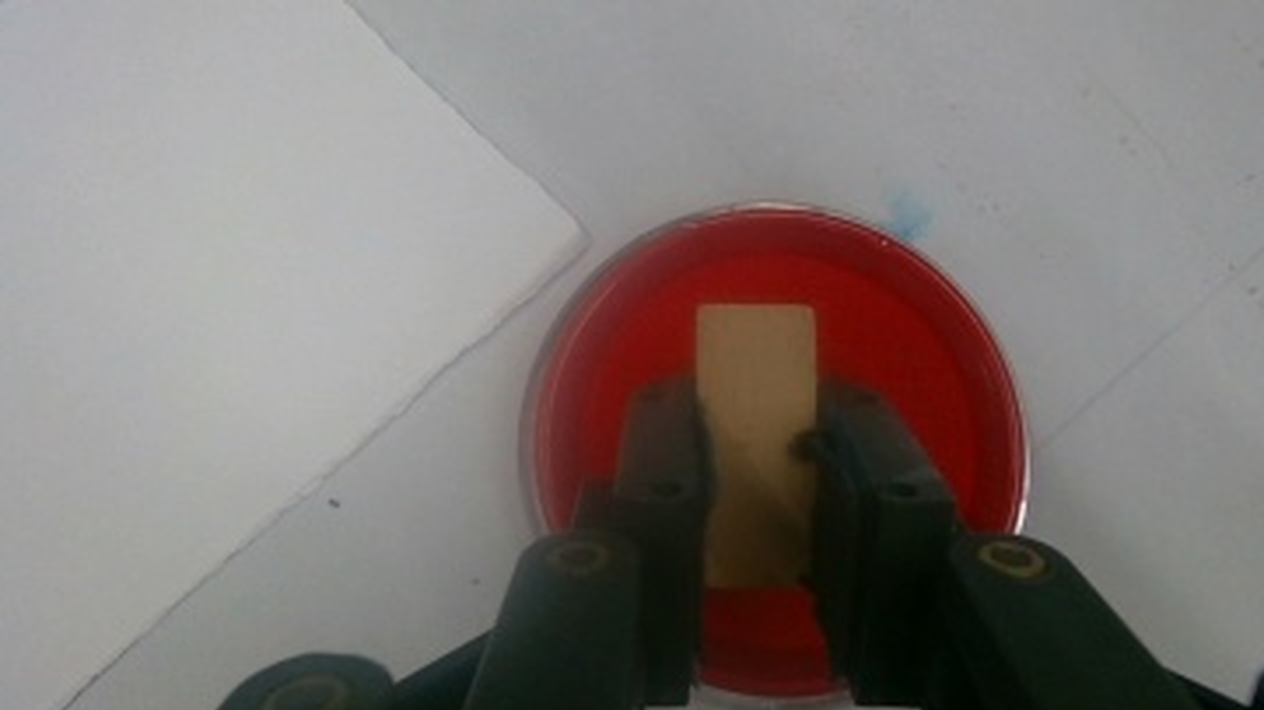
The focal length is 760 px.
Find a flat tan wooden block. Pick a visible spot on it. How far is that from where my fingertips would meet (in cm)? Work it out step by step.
Where the fingertips would meet: pixel (748, 463), depth ≈ 11.2 cm
Flat tan wooden block: pixel (758, 375), depth ≈ 9.3 cm
Ahead = object depth - fingertip depth = 9.3 - 11.2 = -1.9 cm
Right of the fingertips ≈ 0.0 cm
Down from the fingertips ≈ -1.2 cm
Total distance = sqrt(ahead^2 + right^2 + down^2) = sqrt((-1.9)^2 + 0.0^2 + (-1.2)^2) = 2.2 cm
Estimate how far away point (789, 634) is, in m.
0.10
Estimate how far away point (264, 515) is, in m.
0.12
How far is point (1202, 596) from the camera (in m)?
0.13
